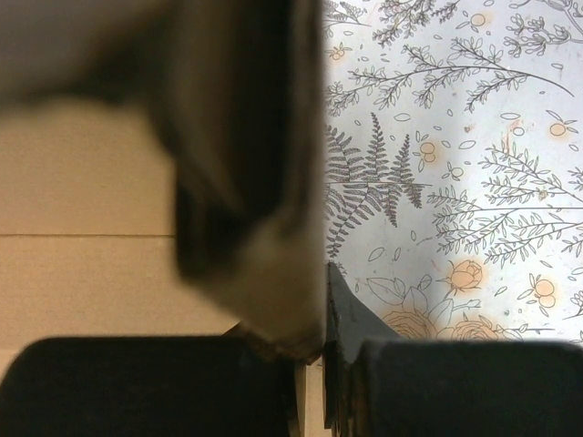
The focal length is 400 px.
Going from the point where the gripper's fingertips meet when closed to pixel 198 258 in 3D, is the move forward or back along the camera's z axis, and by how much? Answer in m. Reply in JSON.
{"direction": "forward", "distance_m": 0.049}

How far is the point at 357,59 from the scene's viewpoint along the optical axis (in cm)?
27.1

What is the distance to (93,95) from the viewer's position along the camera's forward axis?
21.7 cm

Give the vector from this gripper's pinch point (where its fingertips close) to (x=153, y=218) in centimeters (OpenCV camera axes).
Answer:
(-7.8, -2.0, 5.3)

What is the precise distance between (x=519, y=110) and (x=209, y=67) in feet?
0.62

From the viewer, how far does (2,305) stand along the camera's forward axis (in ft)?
0.67

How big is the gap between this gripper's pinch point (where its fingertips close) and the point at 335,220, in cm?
11.3

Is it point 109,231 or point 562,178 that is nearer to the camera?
point 109,231

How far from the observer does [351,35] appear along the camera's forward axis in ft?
0.90

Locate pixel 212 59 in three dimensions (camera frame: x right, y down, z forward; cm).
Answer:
(-4.2, -8.6, 21.7)

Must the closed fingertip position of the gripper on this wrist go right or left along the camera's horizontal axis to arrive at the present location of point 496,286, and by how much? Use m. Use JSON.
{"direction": "right", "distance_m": 0.114}

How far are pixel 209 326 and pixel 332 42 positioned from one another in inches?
8.19

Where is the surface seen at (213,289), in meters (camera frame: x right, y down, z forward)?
(-0.038, 0.035, 0.195)

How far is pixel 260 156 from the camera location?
206 millimetres

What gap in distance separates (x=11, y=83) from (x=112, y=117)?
2.22 inches

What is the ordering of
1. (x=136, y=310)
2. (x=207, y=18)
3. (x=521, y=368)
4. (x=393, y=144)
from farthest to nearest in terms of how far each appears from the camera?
(x=393, y=144) > (x=207, y=18) > (x=136, y=310) > (x=521, y=368)

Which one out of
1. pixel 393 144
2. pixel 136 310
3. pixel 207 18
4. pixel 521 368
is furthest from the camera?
pixel 393 144

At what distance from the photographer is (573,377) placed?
30 millimetres

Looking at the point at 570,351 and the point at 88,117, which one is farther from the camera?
the point at 88,117

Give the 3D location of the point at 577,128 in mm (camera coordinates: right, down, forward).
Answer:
(175, -55, 228)

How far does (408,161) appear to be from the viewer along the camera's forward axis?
252 mm

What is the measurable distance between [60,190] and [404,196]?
19.5 cm

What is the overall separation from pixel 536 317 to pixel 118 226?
0.775ft

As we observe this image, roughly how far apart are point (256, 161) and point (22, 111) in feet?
0.42

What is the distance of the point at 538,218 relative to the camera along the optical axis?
22.6 cm

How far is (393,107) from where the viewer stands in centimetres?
26.0
